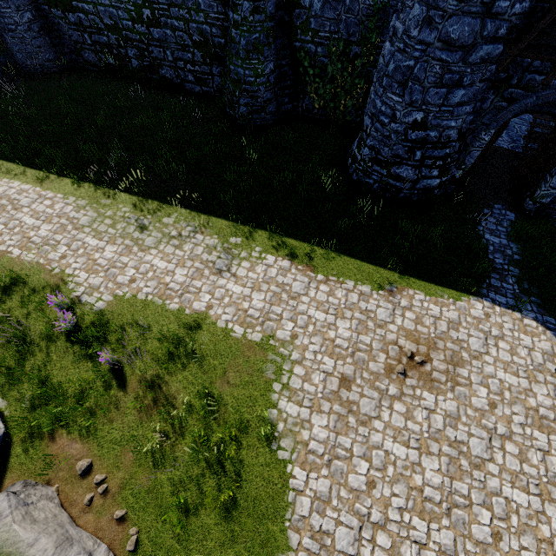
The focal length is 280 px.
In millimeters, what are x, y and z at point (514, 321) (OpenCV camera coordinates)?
(7538, 1369, 8852)

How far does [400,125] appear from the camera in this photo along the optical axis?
9.45 metres

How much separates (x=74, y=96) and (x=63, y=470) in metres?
17.4

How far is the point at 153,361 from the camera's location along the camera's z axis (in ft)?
25.5

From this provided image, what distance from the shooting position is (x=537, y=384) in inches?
305

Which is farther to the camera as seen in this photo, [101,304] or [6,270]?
[6,270]

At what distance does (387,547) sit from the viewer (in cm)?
595

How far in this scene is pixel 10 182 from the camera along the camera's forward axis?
11.4 m

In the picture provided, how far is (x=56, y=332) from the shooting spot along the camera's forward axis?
26.7 feet

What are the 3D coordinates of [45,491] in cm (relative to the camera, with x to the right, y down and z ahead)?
(-517, 474, 618)

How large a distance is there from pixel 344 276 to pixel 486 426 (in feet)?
17.8

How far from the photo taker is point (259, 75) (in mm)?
12180

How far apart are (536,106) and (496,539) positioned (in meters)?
12.7

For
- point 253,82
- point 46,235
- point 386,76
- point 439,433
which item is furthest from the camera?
point 253,82

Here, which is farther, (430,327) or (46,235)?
(46,235)

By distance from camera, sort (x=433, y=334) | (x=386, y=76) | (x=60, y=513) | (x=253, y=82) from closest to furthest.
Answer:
(x=60, y=513), (x=433, y=334), (x=386, y=76), (x=253, y=82)

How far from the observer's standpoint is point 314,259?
31.7ft

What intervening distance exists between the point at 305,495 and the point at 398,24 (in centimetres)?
1300

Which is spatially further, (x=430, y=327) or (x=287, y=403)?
(x=430, y=327)

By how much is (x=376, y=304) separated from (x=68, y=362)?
9.15m

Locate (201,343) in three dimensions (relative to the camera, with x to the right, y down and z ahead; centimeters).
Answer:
(-220, 190, 805)

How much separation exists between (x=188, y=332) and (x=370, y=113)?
396 inches

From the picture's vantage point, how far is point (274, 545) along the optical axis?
5.93 meters
